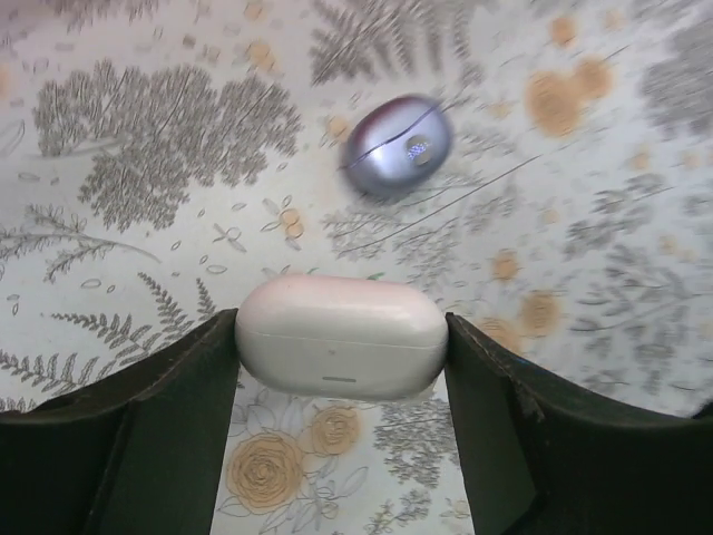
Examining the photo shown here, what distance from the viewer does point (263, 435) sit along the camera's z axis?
0.228 meters

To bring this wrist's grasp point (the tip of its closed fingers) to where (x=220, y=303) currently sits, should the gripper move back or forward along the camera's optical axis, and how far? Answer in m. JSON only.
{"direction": "forward", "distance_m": 0.079}

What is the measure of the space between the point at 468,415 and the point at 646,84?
12.70 inches

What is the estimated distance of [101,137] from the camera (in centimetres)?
22.0

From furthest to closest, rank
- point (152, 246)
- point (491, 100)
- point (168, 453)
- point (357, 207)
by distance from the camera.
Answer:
point (491, 100) → point (357, 207) → point (152, 246) → point (168, 453)

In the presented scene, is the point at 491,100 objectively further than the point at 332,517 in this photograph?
Yes

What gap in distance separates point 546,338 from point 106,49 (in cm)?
30.2

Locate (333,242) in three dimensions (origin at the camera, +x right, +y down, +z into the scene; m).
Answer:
(-0.008, -0.016, 0.247)

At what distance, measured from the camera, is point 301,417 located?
0.234 metres

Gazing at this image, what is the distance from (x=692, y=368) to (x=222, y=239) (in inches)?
13.01

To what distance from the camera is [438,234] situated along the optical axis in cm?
26.3

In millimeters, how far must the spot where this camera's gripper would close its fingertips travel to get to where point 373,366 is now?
25

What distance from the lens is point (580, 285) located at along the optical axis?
28.7 cm

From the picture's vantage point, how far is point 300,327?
4.98 inches

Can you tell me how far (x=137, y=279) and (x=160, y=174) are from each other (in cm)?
5.5

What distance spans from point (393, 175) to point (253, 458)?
0.165 m

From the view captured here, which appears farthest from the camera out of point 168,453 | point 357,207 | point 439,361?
point 357,207

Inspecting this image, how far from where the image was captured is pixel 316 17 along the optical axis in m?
0.255

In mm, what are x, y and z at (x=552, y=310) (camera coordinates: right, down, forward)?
(131, 25, 280)

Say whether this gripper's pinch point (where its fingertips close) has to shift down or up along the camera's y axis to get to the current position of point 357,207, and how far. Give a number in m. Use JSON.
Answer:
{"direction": "up", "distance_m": 0.055}

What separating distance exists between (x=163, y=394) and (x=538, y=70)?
310 millimetres

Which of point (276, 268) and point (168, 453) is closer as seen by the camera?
point (168, 453)

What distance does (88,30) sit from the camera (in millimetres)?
223

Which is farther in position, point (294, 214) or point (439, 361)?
point (294, 214)

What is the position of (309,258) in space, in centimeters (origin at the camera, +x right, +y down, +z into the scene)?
(-2.1, -0.7, 24.2)

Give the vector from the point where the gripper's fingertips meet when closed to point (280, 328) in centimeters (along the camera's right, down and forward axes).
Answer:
(-1.8, -0.2, -2.3)

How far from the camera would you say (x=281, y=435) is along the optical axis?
231mm
